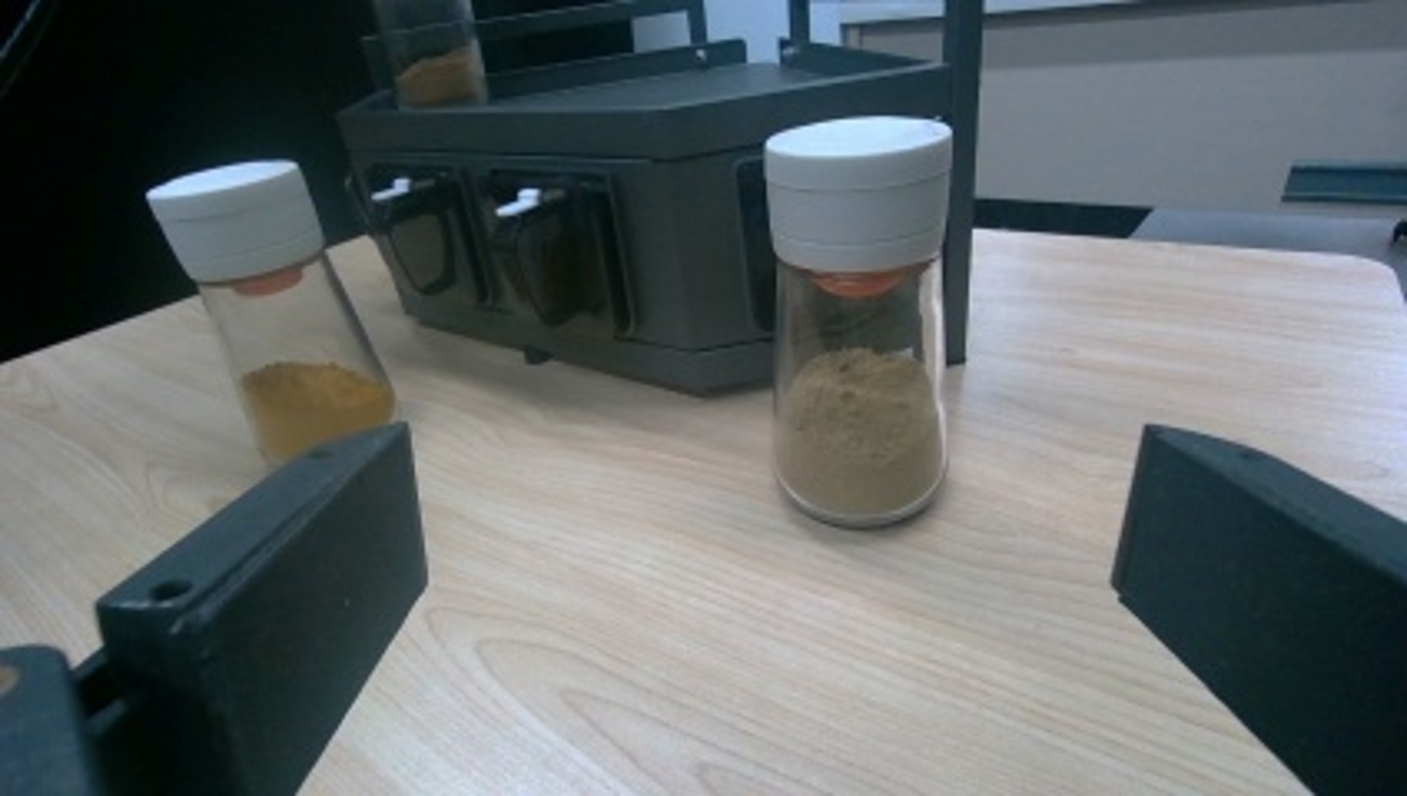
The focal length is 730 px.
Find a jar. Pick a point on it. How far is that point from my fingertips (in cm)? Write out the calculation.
Where the fingertips would meet: at (759, 441), depth ≈ 11.2 cm
Jar: at (857, 170), depth ≈ 22.0 cm
Forward = object depth − fingertip depth = 22.0 − 11.2 = 10.8 cm
Right of the fingertips ≈ 3.9 cm
Down from the fingertips ≈ -7.6 cm
Total distance = √(forward² + right² + down²) = √(10.8² + 3.9² + (-7.6)²) = 13.8 cm
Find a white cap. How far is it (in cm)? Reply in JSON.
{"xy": [237, 213], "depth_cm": 30.1}
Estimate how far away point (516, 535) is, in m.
0.309
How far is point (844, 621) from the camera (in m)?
0.248
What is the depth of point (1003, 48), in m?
1.528
